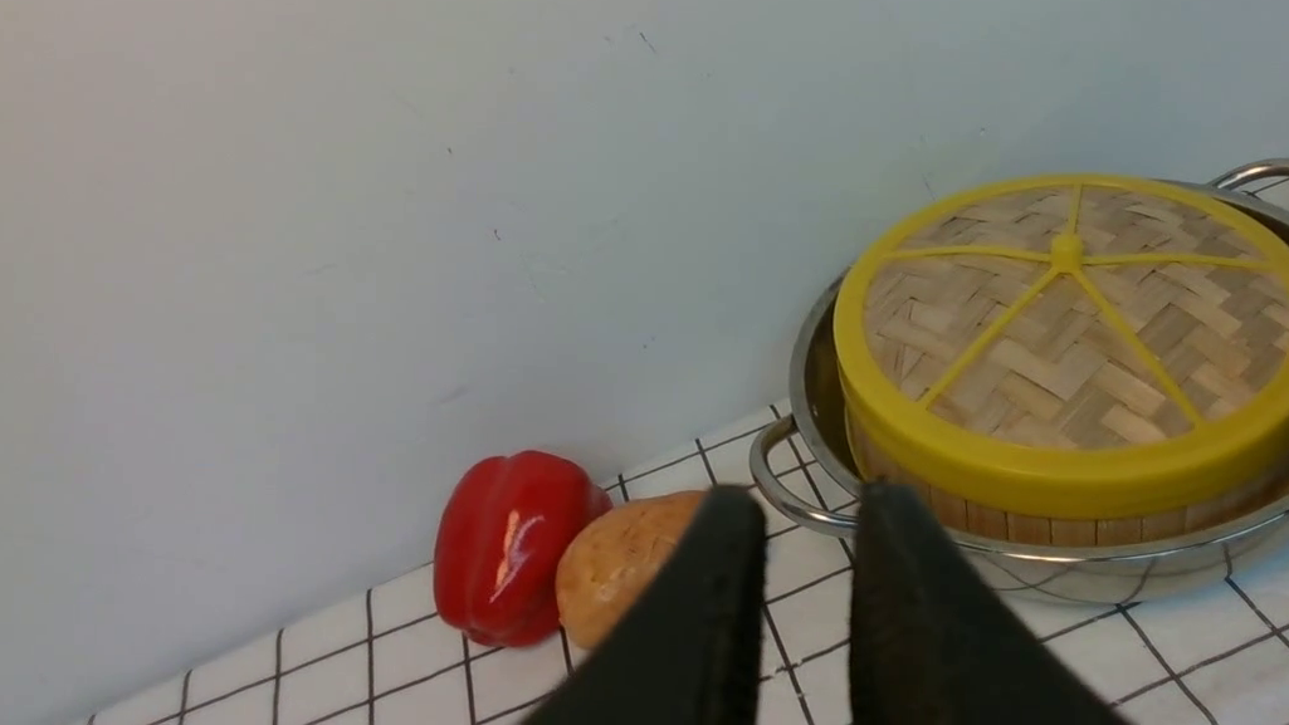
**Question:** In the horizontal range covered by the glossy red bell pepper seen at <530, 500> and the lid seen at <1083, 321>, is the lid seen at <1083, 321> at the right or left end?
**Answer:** Right.

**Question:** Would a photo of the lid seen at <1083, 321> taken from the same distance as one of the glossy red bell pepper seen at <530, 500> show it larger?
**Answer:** Yes.

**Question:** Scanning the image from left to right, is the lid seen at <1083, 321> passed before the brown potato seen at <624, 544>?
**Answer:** No.

